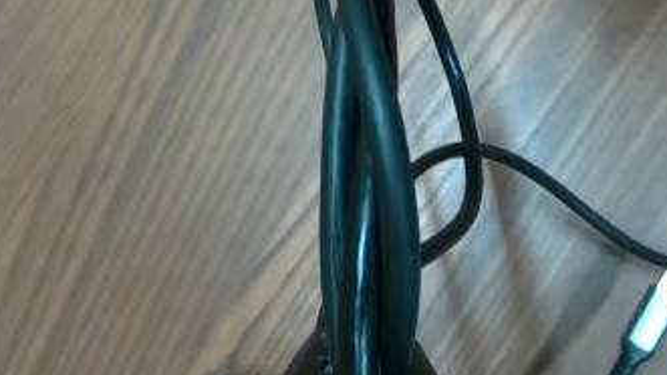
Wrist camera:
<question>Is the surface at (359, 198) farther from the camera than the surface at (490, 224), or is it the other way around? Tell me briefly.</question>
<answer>The surface at (490, 224).</answer>
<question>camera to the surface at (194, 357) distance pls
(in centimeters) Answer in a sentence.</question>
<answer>The surface at (194, 357) sits about 29.5 centimeters away.</answer>
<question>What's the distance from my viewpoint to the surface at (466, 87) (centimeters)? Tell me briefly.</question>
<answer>Close to 27.1 centimeters.</answer>
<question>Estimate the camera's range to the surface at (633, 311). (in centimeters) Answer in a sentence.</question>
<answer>Its depth is about 24.1 centimeters.</answer>
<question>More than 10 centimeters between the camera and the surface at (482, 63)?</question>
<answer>yes</answer>
